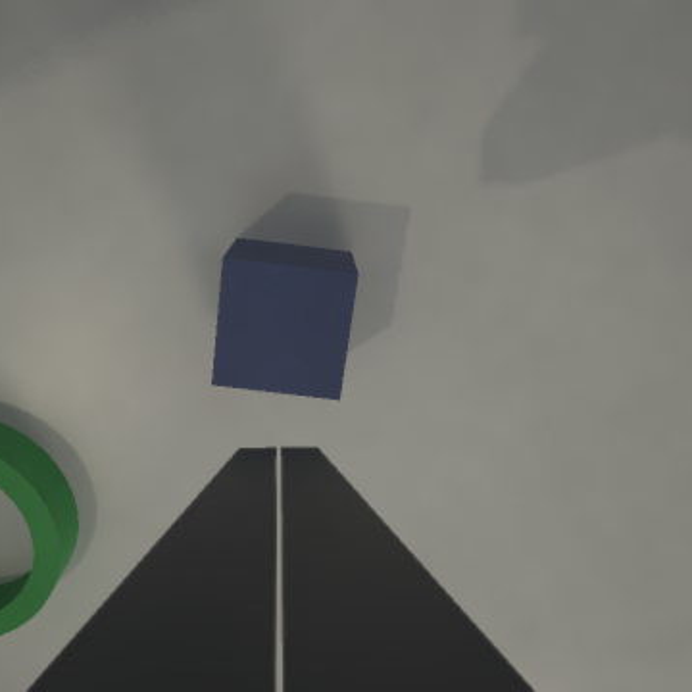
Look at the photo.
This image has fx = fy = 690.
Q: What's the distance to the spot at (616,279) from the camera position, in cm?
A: 27.6 cm
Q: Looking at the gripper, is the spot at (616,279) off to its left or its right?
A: right
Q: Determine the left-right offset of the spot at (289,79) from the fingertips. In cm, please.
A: 0.5 cm to the right
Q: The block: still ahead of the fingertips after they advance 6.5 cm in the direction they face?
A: yes
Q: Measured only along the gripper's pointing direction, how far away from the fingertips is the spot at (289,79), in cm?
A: 14.6 cm
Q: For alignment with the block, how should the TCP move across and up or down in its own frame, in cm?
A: 0.2 cm to the right and 0.9 cm up
